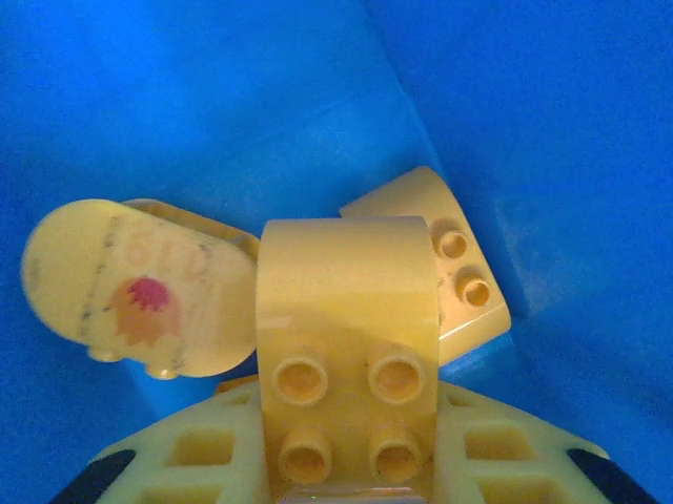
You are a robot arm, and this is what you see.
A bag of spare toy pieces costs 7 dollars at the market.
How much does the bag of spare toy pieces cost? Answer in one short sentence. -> The bag of spare toy pieces costs 7 dollars.
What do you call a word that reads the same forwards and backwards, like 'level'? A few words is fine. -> It's a palindrome
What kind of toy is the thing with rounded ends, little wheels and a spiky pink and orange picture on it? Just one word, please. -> Skateboard
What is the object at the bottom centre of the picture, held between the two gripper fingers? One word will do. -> Brick
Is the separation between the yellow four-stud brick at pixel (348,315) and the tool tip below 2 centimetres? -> no
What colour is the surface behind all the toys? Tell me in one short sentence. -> The surface behind the toys is blue.
